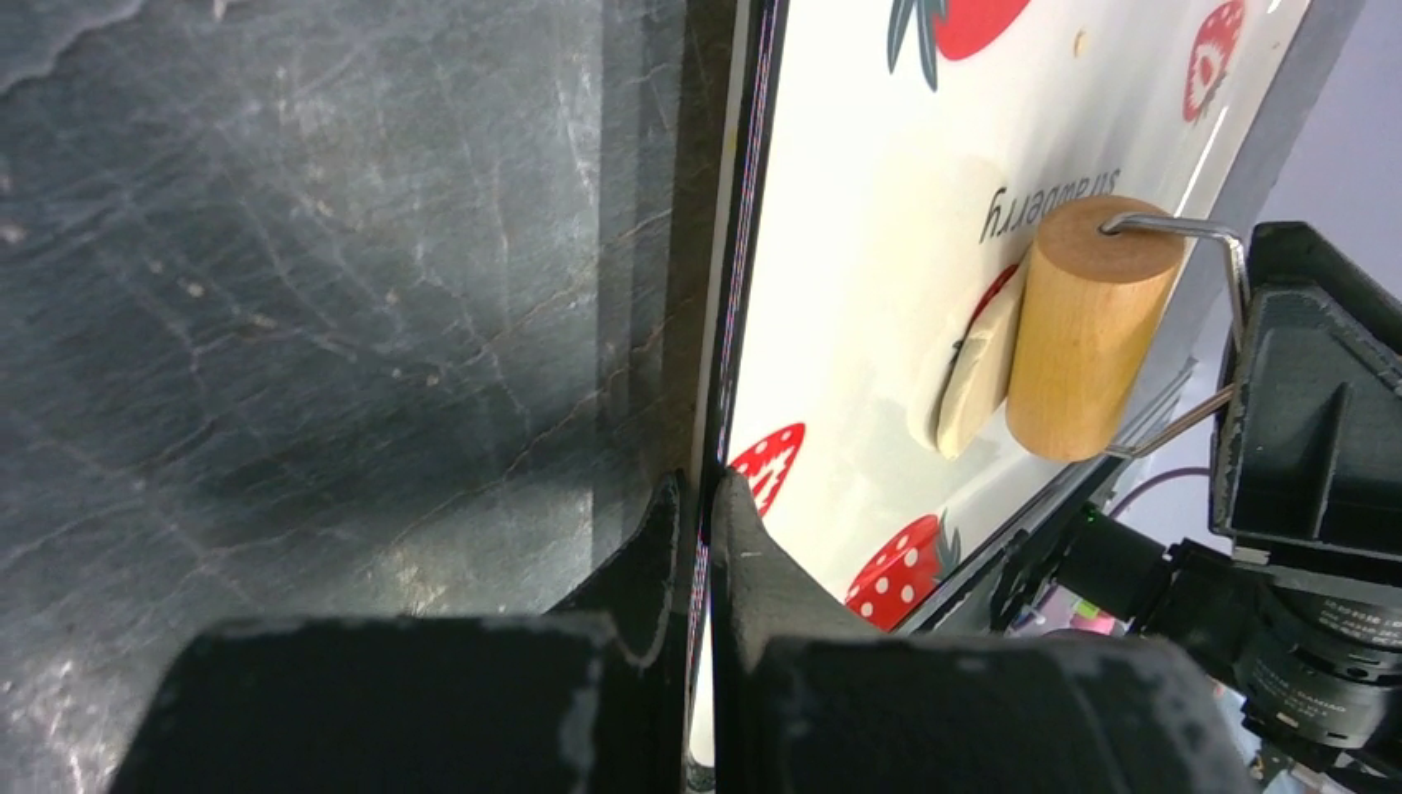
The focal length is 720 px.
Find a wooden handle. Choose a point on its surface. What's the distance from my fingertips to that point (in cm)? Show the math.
Where the fingertips would meet: pixel (703, 489), depth ~ 14.9 cm
Wooden handle: pixel (1101, 277), depth ~ 20.8 cm
Ahead = object depth - fingertip depth = 20.8 - 14.9 = 5.9 cm
Right of the fingertips ~ 11.5 cm
Down from the fingertips ~ -5.4 cm
Distance = sqrt(ahead**2 + right**2 + down**2) = sqrt(5.9**2 + 11.5**2 + (-5.4)**2) = 14.0 cm
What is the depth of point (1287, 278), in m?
0.19
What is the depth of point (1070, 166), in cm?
23.8
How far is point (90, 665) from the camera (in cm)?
8.8
